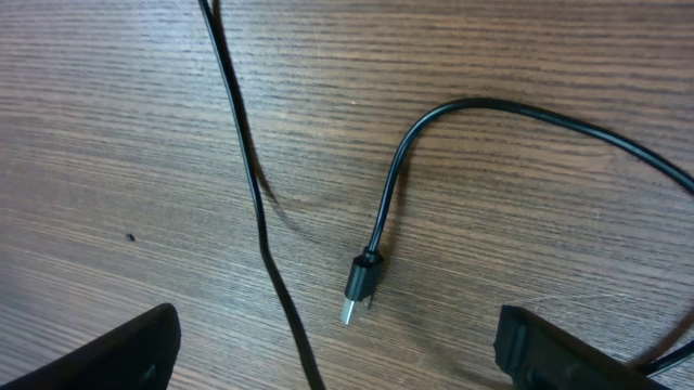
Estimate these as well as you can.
more remote of pixel (205, 135) and pixel (294, 21): Pixel (205, 135).
more remote of pixel (272, 29) and pixel (54, 185): Pixel (54, 185).
3D dist pixel (205, 135) to pixel (54, 185): 106 millimeters.
camera range to pixel (358, 179): 138 millimeters.
Euclidean distance pixel (358, 179) to pixel (272, 29): 67 millimeters.
depth of pixel (352, 282): 136 millimeters.
